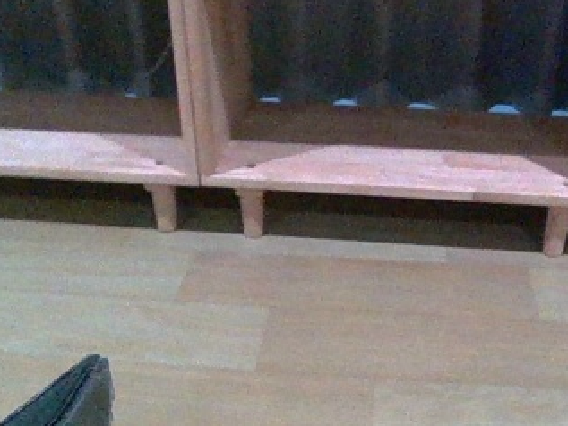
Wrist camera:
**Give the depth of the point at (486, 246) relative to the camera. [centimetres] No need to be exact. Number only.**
107

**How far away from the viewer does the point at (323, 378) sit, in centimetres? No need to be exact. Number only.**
86

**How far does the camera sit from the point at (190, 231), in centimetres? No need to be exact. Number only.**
114

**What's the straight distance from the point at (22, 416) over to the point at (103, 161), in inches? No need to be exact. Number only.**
40

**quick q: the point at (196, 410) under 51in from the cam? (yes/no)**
yes

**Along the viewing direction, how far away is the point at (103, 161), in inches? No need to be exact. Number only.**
42

